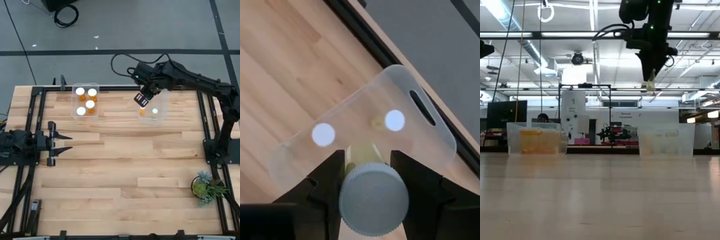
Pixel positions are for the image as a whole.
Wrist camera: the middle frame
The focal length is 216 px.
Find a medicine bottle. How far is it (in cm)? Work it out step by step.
Location: (372, 193)
Edge pixels: (341, 184), (408, 195)
Span in pixels = sqrt((408 - 341)**2 + (195 - 184)**2) = 68 px
Physical span ~ 2.4 cm
Distance from the camera = focal length * physical span / span in pixels = 216 * 2.4 / 68 = 7.6 cm
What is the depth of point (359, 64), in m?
0.330
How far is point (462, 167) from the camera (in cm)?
36.5
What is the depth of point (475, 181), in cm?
37.1
